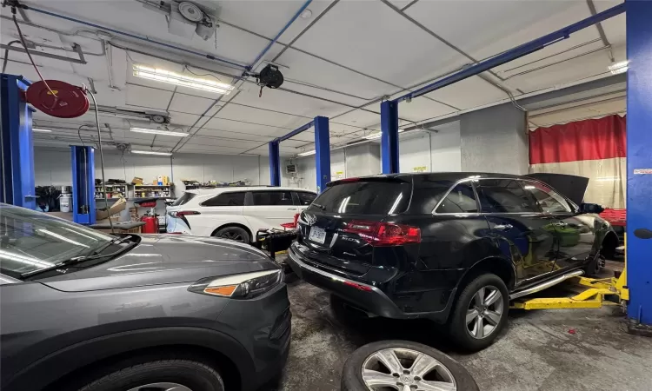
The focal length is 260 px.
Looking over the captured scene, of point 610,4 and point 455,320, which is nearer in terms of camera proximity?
point 455,320

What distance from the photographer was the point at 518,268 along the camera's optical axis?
2381 mm

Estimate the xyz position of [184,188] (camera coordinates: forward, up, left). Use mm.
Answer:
(13180, 377, 7211)

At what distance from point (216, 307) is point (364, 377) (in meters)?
0.98

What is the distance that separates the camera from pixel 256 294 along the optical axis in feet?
4.91

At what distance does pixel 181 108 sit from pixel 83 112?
3.29 metres

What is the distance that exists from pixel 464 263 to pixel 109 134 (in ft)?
36.4

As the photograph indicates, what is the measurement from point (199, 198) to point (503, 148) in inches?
288

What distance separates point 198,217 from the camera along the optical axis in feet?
16.2

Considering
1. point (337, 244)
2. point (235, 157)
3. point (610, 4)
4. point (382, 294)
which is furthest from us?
point (235, 157)

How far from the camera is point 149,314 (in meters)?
1.16

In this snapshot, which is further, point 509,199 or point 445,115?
point 445,115

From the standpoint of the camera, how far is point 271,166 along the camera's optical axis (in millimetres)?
10633

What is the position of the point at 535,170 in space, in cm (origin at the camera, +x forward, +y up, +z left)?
(738, 71, -598)

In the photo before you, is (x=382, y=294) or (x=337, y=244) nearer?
(x=382, y=294)

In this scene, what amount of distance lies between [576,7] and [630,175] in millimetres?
2245

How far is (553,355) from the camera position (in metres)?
2.10

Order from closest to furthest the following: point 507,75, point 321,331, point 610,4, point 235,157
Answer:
point 321,331 < point 610,4 < point 507,75 < point 235,157

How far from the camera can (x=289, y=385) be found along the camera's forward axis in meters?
1.82

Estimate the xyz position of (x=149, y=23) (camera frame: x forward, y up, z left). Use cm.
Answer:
(318, 213, 217)

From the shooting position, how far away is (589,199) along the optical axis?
22.4 feet

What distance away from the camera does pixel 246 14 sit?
3105mm

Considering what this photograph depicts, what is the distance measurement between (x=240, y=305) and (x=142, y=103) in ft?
21.6
